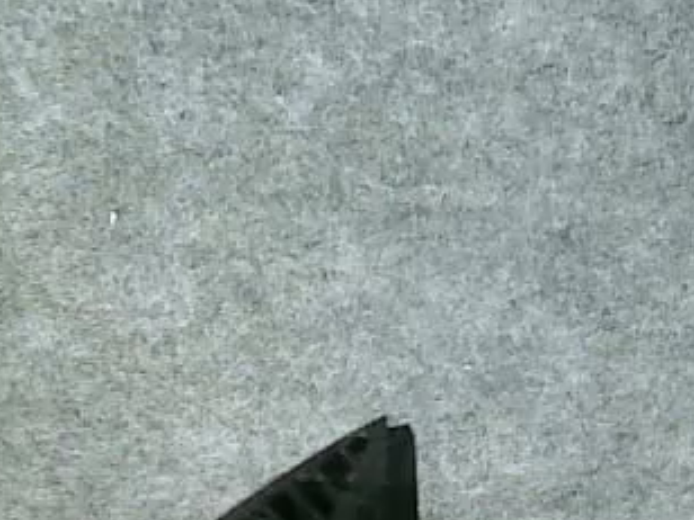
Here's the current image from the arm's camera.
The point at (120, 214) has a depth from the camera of 0.216 metres.
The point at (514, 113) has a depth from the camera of 0.194 metres.
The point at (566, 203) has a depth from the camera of 0.199 metres.
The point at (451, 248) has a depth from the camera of 0.207 metres.
